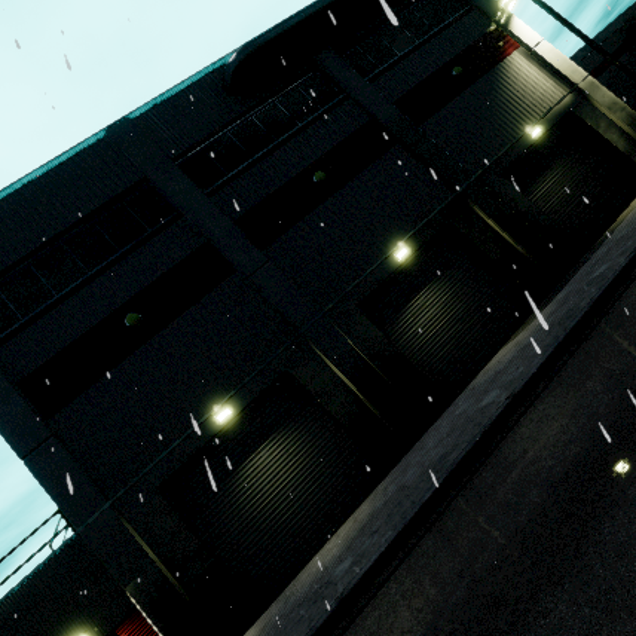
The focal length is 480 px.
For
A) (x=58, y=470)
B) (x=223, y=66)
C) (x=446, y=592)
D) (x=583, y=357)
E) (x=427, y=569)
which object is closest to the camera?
(x=446, y=592)

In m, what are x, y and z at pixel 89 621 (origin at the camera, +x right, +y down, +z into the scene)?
(-5.75, 7.70, 12.75)

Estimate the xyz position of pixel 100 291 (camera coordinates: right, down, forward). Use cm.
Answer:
(-679, -85, 1534)

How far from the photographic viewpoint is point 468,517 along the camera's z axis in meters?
7.38

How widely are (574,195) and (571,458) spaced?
15435mm

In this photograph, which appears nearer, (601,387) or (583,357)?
(601,387)

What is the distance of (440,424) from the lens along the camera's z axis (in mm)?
13635

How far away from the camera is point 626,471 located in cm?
489

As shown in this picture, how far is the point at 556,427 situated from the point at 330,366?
27.7ft

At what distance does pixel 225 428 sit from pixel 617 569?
478 inches

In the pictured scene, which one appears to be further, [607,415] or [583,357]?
[583,357]

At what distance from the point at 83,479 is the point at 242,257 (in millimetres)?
7813

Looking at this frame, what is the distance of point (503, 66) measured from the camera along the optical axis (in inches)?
768

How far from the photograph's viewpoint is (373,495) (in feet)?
43.7

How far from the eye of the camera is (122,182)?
1654 cm

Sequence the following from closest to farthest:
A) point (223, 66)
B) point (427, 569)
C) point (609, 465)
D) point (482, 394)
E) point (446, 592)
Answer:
point (609, 465) < point (446, 592) < point (427, 569) < point (482, 394) < point (223, 66)

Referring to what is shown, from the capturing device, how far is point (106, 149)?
16869 millimetres

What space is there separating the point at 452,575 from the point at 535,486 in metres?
1.62

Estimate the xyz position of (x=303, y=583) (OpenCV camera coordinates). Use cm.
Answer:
(-30, 638, 1175)

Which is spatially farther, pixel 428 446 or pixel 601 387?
pixel 428 446

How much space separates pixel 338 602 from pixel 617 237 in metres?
13.3

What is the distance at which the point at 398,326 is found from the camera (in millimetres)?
16039

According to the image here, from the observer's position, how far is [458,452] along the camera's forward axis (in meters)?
9.71
